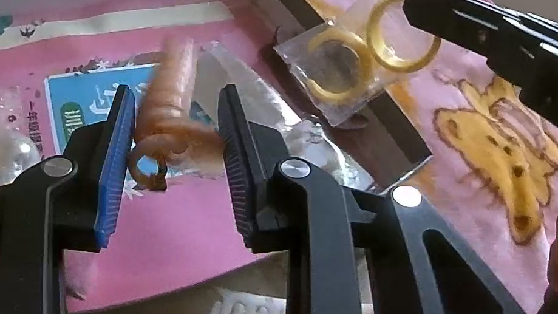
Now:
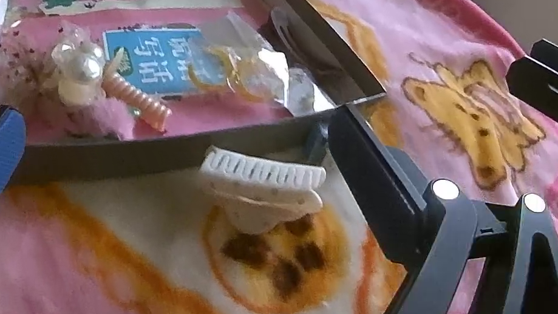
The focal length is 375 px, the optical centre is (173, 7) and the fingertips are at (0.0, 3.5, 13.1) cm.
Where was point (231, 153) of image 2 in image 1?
[246, 297]
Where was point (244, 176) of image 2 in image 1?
out of view
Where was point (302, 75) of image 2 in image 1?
[317, 131]
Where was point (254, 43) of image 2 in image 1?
[251, 81]
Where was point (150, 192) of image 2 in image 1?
out of view
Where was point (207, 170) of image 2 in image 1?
out of view
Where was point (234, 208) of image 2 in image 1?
out of view
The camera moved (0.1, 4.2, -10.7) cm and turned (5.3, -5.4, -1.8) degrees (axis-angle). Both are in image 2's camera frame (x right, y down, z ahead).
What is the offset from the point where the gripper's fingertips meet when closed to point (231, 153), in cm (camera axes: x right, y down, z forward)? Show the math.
Match in image 1: (246, 297)
Lens distortion: too large to triangulate
Depth ≈ 20.8 cm
Right of the camera ≈ 3.4 cm
Down from the camera ≈ 8.7 cm
Offset = (right, down, depth) - fingertips = (3.4, 8.7, 20.8) - (0.0, 3.5, 13.1) = (3.4, 5.2, 7.7) cm
Between the fingers? no
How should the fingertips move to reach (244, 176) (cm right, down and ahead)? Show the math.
Match in image 1: out of view, so can't triangulate
Depth ≈ 18.9 cm
Right of the camera ≈ 3.9 cm
Down from the camera ≈ 9.3 cm
Offset = (right, down, depth) - fingertips = (3.9, 9.3, 18.9) - (0.0, 3.5, 13.1) = (3.9, 5.8, 5.8) cm
Between the fingers? no
